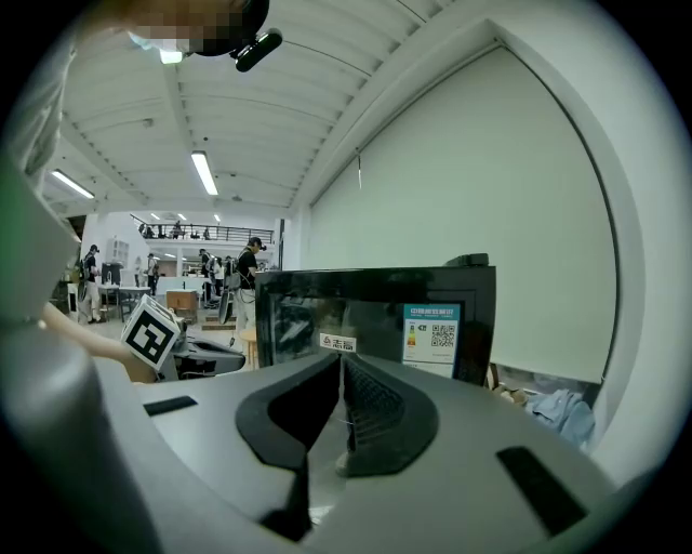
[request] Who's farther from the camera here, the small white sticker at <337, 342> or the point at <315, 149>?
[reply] That's the point at <315, 149>.
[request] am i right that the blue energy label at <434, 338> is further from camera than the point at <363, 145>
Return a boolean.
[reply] False
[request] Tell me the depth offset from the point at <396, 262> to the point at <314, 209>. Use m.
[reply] Around 1.83 meters deeper.
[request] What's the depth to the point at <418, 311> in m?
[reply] It's about 0.19 meters away.
